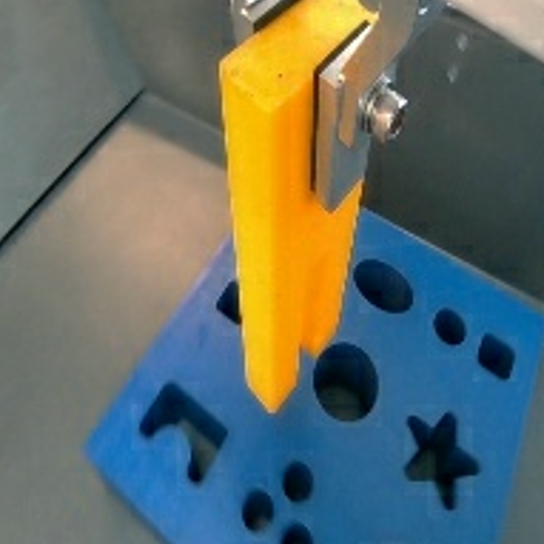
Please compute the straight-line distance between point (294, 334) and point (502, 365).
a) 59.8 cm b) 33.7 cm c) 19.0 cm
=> c)
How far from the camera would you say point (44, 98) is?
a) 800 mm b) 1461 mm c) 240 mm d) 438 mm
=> d)
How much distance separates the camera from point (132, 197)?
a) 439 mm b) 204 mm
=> a)
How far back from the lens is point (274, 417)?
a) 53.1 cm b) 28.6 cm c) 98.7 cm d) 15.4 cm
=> b)
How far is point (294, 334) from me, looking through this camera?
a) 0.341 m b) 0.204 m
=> b)
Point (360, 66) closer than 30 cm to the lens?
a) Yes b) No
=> a)
